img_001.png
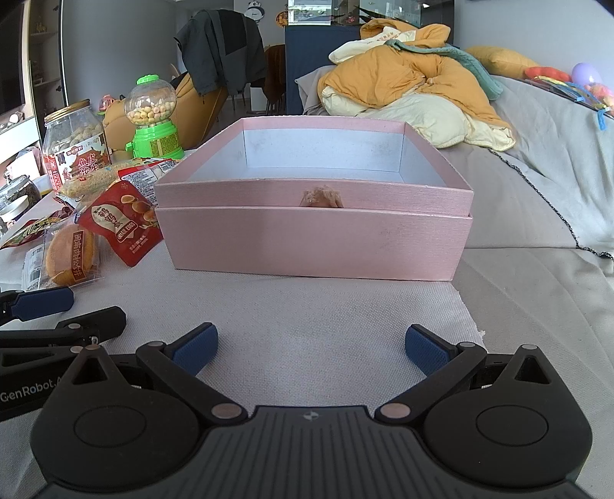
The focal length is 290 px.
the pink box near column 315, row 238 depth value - 16.5 cm
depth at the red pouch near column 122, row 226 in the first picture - 19.8 cm
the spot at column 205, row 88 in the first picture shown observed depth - 112.5 cm
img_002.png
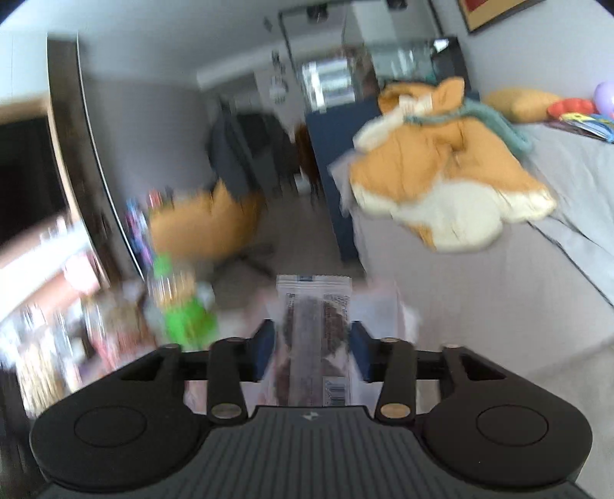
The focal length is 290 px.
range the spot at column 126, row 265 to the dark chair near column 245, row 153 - 192.5 cm
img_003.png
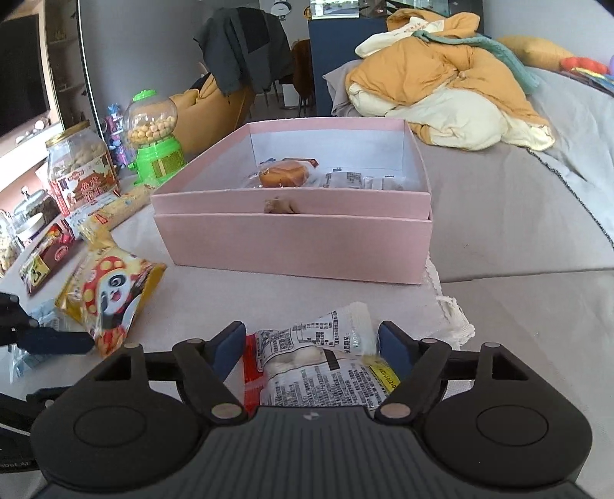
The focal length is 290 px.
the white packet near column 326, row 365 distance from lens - 12.5 cm
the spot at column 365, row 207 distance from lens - 15.7 cm
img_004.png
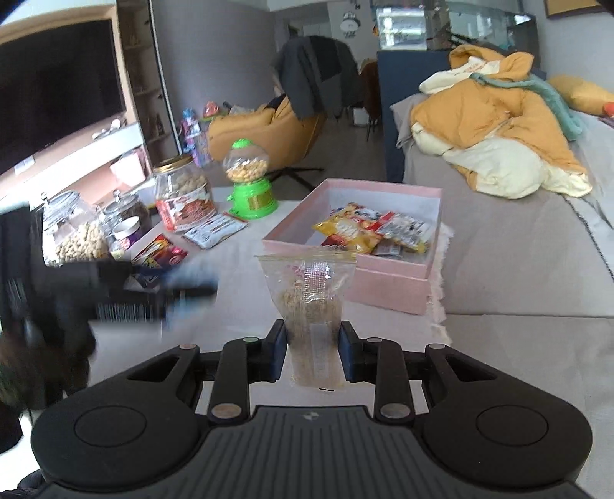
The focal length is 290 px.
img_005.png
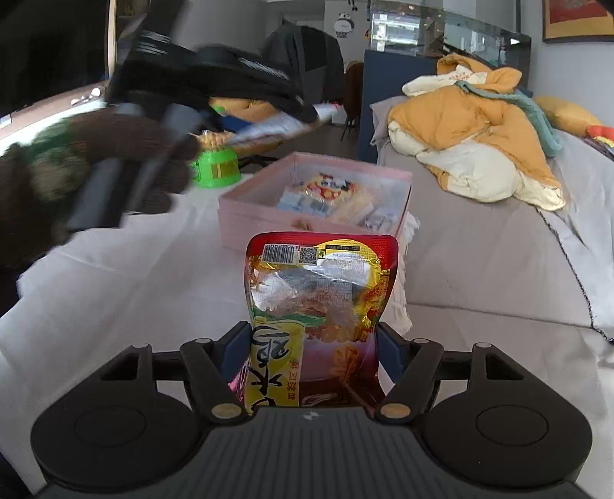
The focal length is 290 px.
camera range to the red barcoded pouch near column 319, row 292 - 11.6 cm
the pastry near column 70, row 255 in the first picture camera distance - 16.4 cm
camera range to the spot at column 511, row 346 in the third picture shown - 21.4 cm
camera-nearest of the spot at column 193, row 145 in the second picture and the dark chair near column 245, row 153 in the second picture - The dark chair near column 245, row 153 in the second picture
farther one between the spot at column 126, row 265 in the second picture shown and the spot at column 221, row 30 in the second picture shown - The spot at column 221, row 30 in the second picture shown
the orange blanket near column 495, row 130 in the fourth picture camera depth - 69.6 cm
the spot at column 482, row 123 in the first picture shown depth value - 67.8 cm
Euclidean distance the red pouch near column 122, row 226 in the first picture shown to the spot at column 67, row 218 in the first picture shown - 6.4 cm
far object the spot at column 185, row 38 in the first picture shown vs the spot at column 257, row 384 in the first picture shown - The spot at column 185, row 38 in the first picture shown
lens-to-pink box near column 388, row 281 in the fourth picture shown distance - 28.4 cm
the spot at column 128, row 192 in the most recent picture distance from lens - 12.1 cm
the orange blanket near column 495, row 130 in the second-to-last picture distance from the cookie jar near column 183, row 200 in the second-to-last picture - 89.4 cm
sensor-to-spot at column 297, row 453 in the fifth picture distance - 4.4 cm
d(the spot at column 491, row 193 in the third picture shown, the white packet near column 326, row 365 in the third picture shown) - 46.1 cm
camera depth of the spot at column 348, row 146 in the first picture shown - 31.1 cm
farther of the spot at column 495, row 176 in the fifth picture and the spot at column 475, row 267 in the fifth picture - The spot at column 495, row 176 in the fifth picture
